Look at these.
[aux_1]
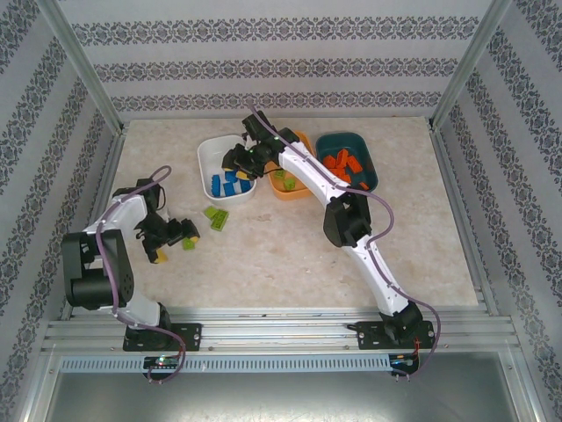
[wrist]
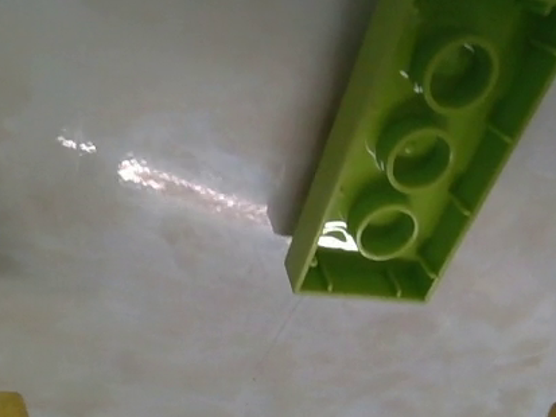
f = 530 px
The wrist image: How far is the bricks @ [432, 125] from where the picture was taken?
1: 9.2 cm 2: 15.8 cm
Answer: 1
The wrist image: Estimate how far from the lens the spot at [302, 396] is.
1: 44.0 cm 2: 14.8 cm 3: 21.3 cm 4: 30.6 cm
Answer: 2
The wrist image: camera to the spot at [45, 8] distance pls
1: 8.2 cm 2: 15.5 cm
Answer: 1
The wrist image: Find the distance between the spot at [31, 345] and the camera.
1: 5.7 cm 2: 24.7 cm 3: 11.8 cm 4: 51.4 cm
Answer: 3
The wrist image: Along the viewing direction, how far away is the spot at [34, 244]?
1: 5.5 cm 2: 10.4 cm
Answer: 2
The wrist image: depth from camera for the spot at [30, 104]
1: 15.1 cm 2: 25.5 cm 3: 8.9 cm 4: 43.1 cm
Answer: 3
